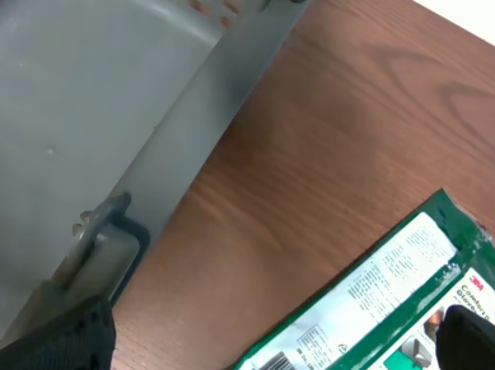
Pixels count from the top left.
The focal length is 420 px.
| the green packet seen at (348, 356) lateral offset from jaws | right: 0.067 m |
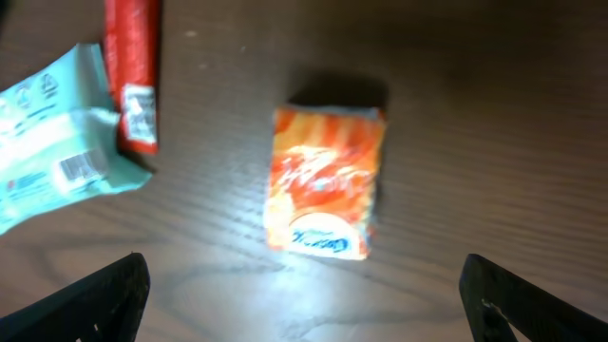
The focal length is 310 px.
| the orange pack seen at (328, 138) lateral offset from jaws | right: 0.012 m |
